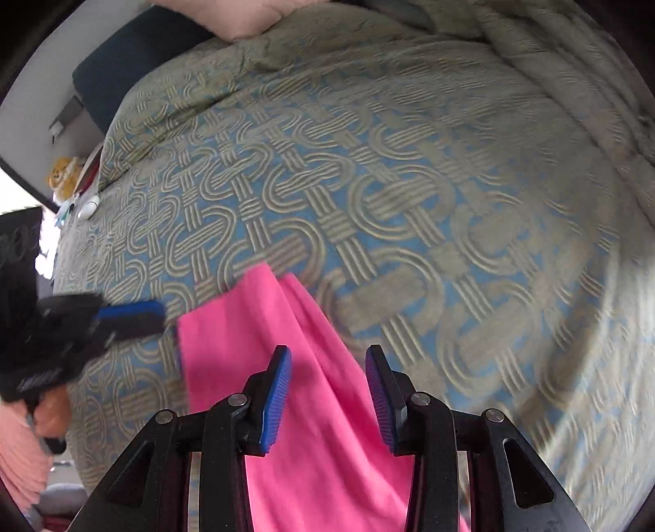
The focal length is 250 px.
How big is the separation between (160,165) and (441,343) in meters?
0.40

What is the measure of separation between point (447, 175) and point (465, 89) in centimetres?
19.9

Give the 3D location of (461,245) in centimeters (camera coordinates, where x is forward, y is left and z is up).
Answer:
(17.0, -9.9, 2.9)

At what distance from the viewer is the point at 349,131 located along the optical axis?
9.06 inches

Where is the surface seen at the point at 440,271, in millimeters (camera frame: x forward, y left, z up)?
(167, -78, 9)

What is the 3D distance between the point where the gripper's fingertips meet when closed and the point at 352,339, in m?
0.04

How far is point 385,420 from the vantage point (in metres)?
0.08

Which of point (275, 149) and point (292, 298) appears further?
point (275, 149)

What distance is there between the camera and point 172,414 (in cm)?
6.4

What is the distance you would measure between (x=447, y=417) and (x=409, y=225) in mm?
148

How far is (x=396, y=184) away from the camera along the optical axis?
197 millimetres

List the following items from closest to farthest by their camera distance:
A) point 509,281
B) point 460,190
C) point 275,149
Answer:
point 509,281, point 460,190, point 275,149

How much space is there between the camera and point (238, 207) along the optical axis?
0.713 feet

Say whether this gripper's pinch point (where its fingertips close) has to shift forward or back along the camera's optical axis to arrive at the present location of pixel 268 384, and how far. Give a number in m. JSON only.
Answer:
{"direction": "back", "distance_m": 0.042}

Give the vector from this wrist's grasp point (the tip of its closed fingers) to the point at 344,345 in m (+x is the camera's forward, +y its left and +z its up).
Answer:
(0.027, -0.008, -0.002)

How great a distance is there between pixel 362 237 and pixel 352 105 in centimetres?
18.9

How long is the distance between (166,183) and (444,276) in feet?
1.07

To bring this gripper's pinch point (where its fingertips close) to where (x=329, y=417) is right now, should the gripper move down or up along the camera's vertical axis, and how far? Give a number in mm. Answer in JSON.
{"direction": "down", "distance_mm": 42}

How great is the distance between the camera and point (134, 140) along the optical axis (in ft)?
0.91

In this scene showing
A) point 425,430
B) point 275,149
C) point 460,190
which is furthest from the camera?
point 275,149

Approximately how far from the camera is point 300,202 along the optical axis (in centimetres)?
20.6

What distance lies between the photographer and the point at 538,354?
0.13 m

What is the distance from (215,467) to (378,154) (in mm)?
247

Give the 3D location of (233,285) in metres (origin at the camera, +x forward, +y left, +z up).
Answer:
(0.190, 0.076, -0.001)

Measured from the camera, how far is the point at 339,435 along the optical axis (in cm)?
13.0

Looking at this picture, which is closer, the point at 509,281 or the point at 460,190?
the point at 509,281

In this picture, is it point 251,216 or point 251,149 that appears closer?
point 251,216
